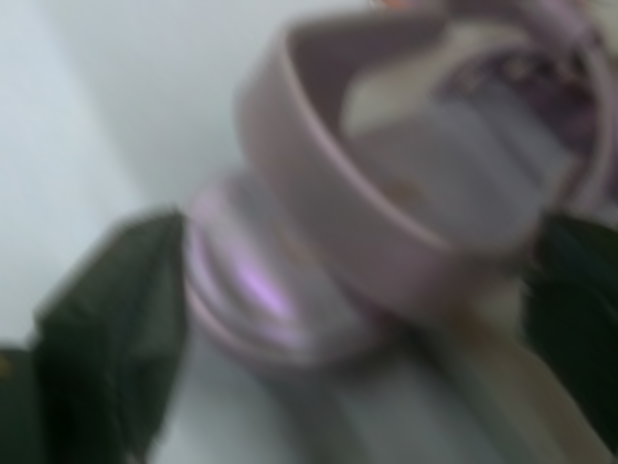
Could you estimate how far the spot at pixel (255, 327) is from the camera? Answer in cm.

13.1 centimeters.

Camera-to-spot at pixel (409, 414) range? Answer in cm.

15.2 centimeters.

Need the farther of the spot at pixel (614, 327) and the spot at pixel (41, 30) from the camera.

The spot at pixel (41, 30).

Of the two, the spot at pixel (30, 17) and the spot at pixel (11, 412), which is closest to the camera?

The spot at pixel (11, 412).

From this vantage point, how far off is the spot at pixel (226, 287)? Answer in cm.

13.7 centimeters.

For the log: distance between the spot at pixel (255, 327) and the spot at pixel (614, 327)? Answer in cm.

7.6 centimeters.

